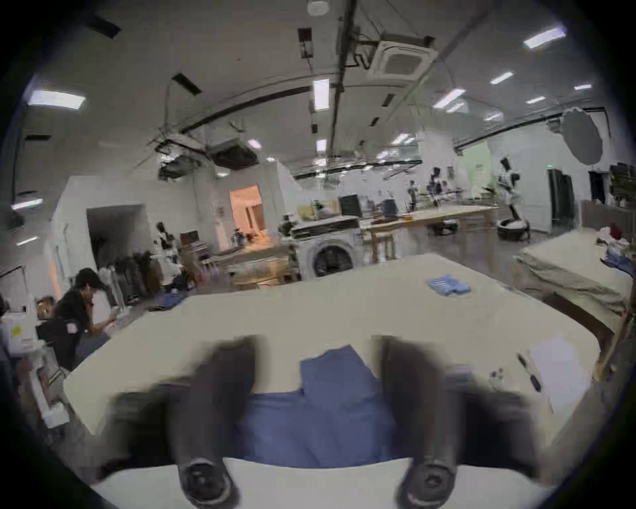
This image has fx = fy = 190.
How far into the scene is the spot at pixel (276, 191), counting from the camera?
Roughly 6.24 metres.
Where along the depth axis is the spot at pixel (273, 392), counting from the camera?
Roughly 0.38 metres.
How far away does the spot at pixel (264, 304) sit from the point where this was shot?
Roughly 0.90 metres.
